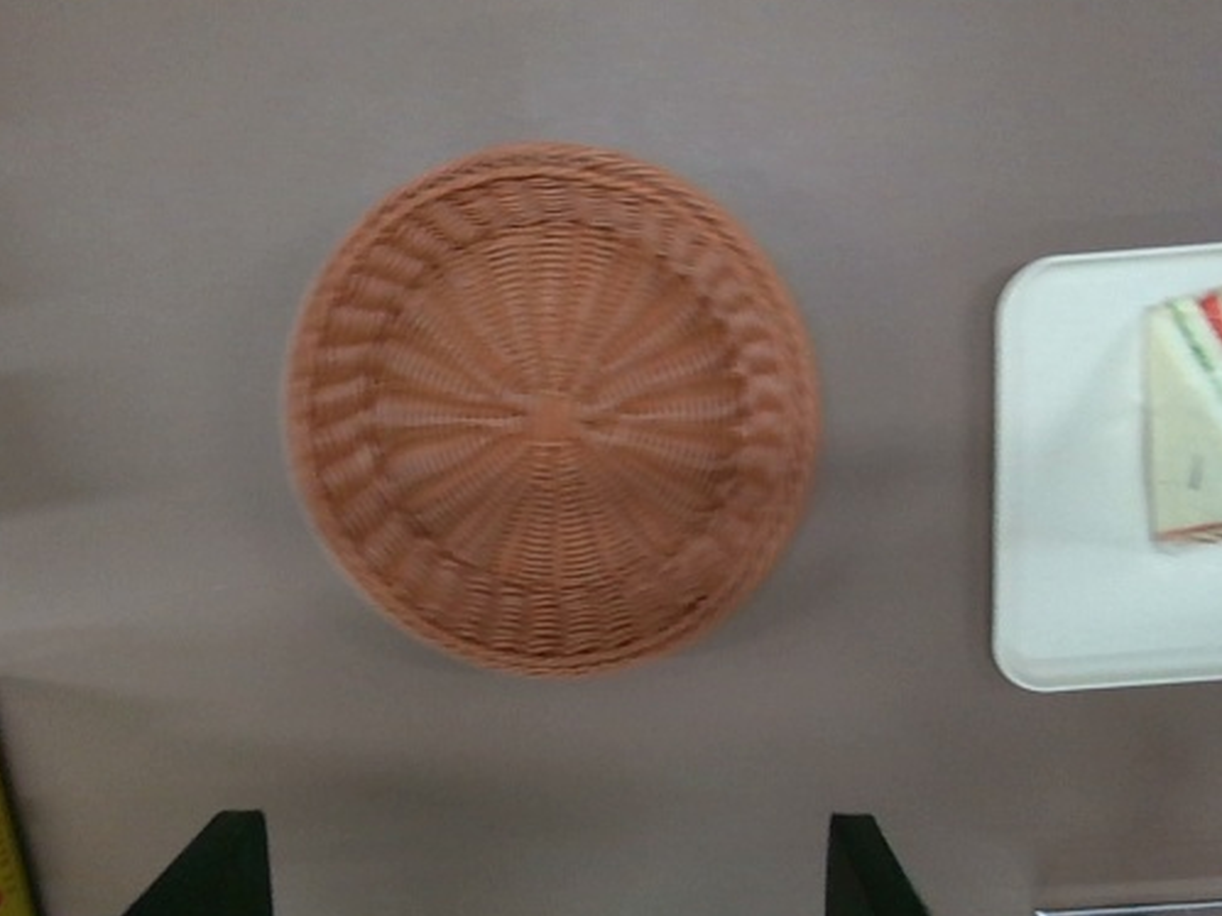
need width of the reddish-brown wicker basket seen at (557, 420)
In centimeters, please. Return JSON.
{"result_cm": 28.8}
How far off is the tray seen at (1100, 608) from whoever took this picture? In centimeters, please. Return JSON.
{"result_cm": 58.9}
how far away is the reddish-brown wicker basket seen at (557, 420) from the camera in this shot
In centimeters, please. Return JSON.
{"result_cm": 55.9}
